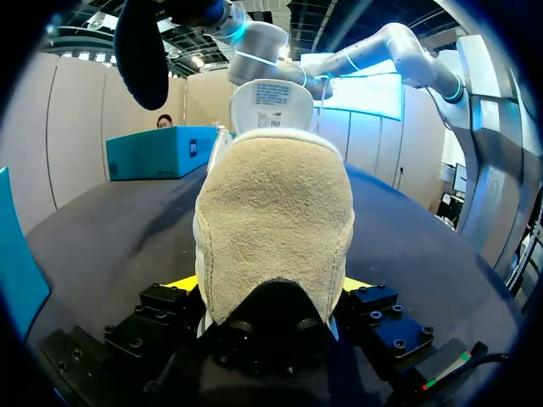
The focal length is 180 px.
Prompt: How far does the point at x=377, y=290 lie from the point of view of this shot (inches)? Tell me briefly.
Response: Depth: 3.0 in.

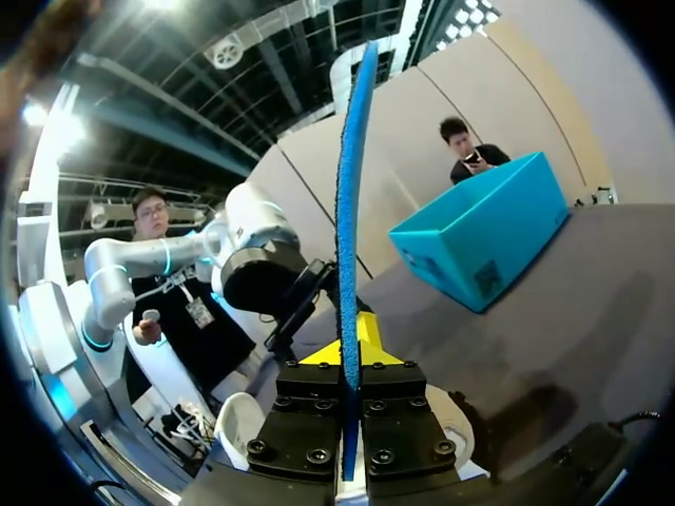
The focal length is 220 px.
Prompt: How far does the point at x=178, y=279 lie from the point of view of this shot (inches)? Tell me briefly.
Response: Depth: 30.1 in.

